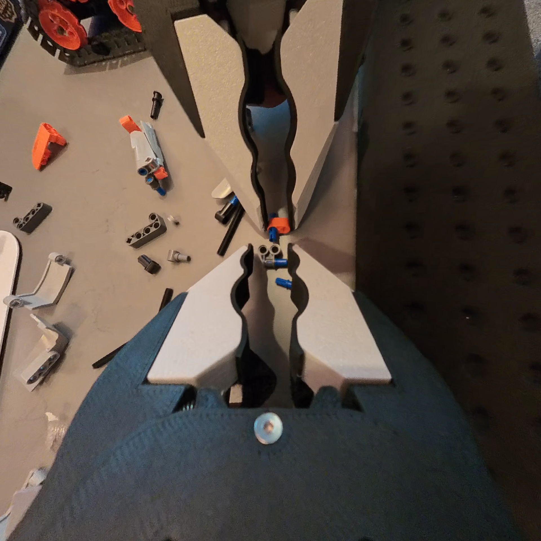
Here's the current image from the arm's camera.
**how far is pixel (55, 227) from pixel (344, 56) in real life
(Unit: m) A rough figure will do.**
The distance of pixel (344, 56) from pixel (55, 227) is about 0.25 metres.

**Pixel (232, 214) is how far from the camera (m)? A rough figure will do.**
The camera is separated from pixel (232, 214) by 0.17 metres.

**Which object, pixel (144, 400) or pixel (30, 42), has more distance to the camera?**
Between pixel (144, 400) and pixel (30, 42), the one lying at greater depth is pixel (30, 42).

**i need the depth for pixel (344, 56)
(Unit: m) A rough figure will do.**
From where the picture was taken, pixel (344, 56) is about 0.10 metres away.

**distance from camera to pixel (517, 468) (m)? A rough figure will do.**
Looking through the camera, pixel (517, 468) is about 0.09 metres away.

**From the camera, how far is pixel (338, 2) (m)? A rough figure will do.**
The range from the camera to pixel (338, 2) is 0.09 metres.

